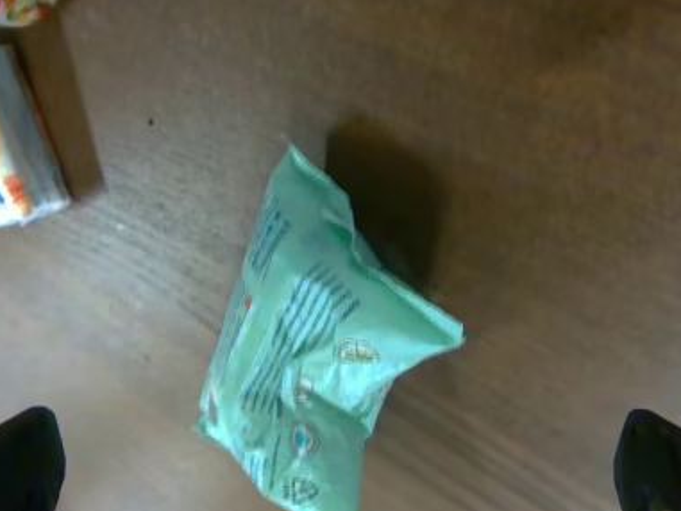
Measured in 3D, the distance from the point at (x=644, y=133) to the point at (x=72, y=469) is 340 millimeters.
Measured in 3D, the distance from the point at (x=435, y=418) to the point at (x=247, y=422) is 65 millimeters.
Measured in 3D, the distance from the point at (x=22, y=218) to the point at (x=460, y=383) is 195 millimeters.
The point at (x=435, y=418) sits 204 millimeters from the camera.
